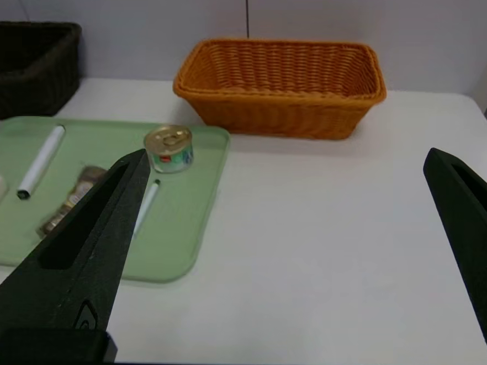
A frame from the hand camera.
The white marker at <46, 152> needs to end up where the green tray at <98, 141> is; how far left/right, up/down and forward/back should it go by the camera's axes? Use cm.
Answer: right 5.8 centimeters / up 1.9 centimeters / forward 3.6 centimeters
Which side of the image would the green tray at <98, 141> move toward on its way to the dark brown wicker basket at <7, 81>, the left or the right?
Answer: left
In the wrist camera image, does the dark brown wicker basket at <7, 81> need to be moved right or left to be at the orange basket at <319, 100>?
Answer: right
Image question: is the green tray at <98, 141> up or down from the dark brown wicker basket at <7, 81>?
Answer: down
